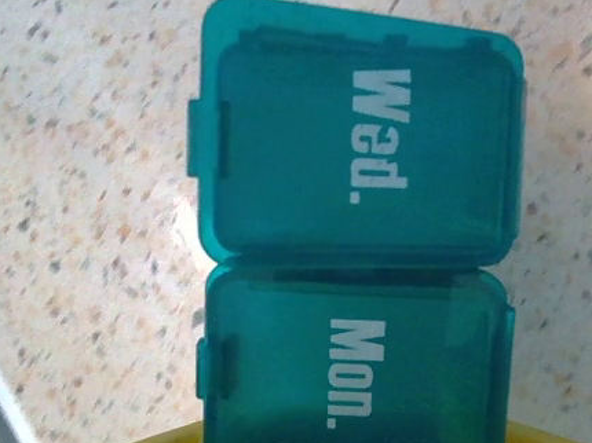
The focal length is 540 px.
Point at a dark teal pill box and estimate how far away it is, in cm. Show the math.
Position in the image: (355, 136)
Opposite edges: (189, 127), (520, 144)
Size in the image = sqrt((520 - 189)^2 + (144 - 127)^2) = 331 px
Actual size: about 4.1 cm
Distance from the camera = focal length * actual size / size in the image = 540 * 4.1 / 331 = 6.7 cm
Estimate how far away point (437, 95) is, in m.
0.065
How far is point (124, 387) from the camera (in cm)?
14.3
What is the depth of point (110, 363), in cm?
14.5
